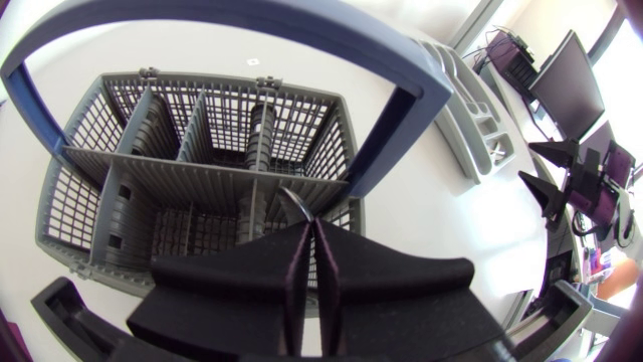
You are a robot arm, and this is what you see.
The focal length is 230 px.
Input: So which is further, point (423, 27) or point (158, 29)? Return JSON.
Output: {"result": "point (423, 27)"}
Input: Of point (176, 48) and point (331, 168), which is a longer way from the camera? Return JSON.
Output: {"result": "point (176, 48)"}
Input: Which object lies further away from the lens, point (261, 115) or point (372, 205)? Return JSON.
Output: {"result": "point (372, 205)"}
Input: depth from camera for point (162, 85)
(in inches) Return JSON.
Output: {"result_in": 5.7}
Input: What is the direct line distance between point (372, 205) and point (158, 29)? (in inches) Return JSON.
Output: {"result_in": 20.1}
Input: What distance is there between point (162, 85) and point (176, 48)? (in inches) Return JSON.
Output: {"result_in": 9.8}
